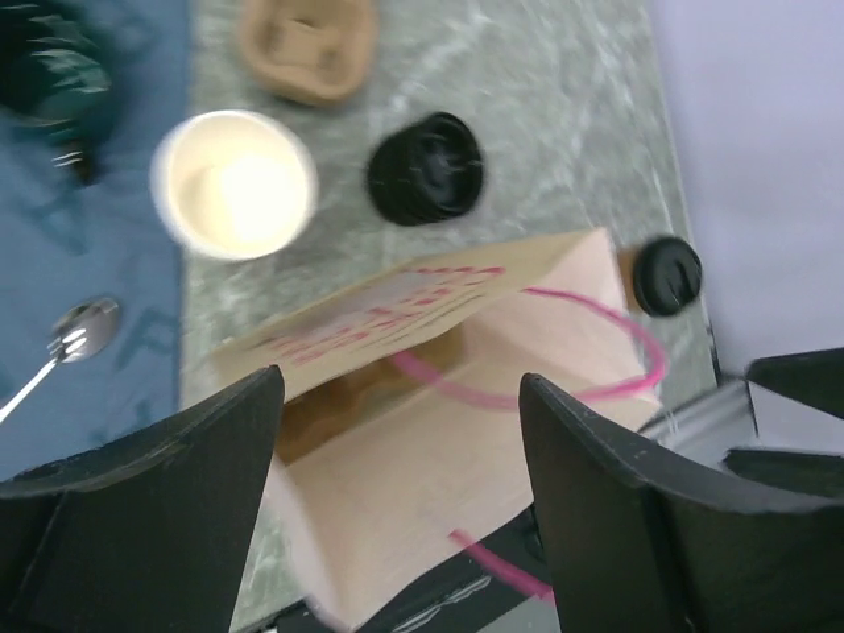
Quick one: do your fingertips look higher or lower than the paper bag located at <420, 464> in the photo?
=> Higher.
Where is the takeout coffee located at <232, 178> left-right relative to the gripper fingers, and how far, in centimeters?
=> Left: 10.9 cm.
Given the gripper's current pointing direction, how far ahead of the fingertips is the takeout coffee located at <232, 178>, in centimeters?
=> About 17.9 cm.
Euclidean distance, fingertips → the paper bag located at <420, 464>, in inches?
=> About 8.7 in.
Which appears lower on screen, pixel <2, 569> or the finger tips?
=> Pixel <2, 569>.
